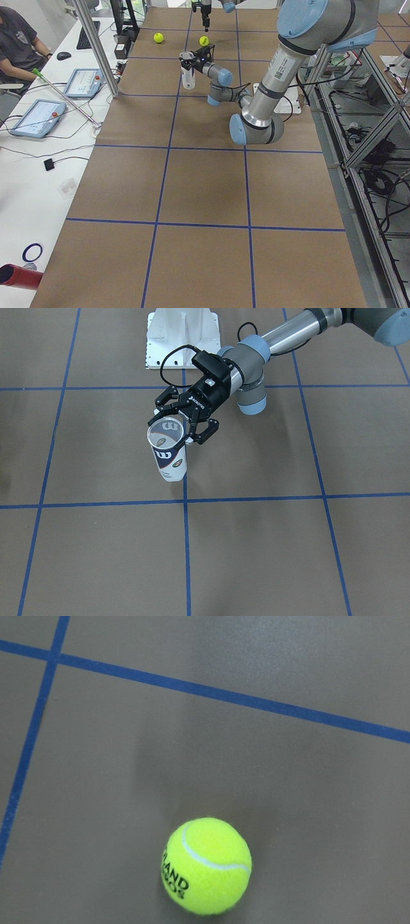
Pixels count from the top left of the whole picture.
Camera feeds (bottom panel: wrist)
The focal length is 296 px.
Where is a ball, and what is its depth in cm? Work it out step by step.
Pixel: (206, 867)
Endpoints: (191, 912), (221, 820)
Size in the image = √((221 − 191)² + (912 − 820)²) = 97 px
Physical size ≈ 7.0 cm
Depth = focal length × physical size / size in the image = 296 × 7.0 / 97 = 21.4 cm
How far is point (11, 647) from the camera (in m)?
0.281
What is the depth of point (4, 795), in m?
0.278
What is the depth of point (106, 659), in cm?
27.8
